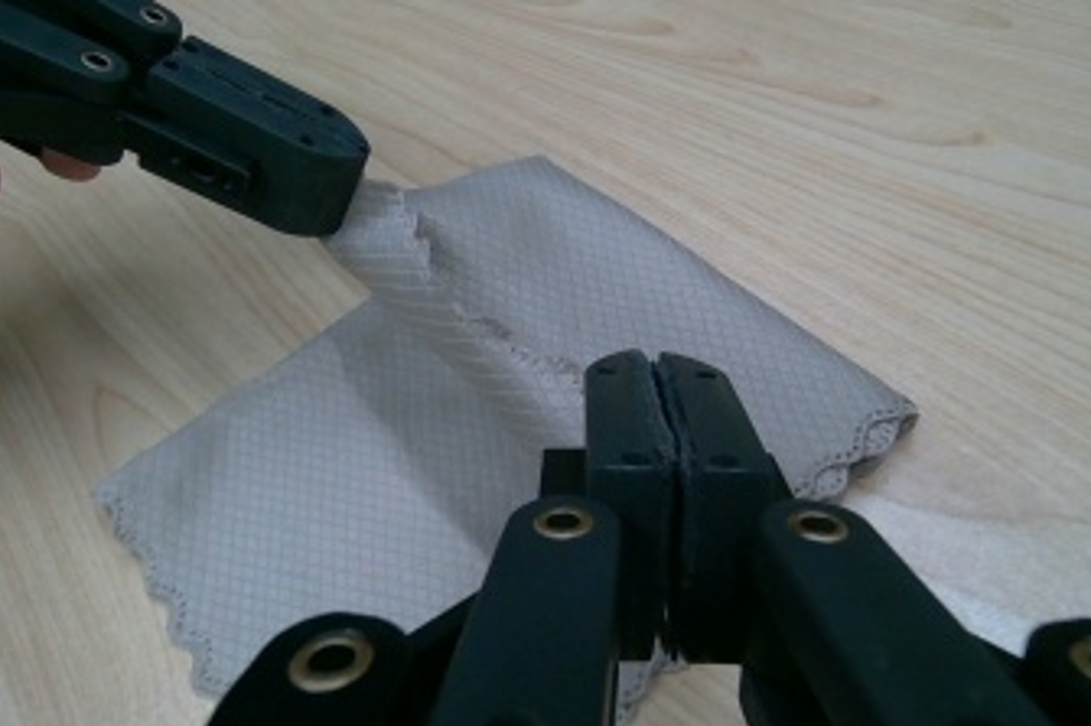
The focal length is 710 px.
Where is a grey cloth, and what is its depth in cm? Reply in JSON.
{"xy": [320, 502], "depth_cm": 16.4}
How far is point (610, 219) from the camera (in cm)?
18.1
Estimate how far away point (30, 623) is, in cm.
16.1
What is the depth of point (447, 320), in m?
0.155
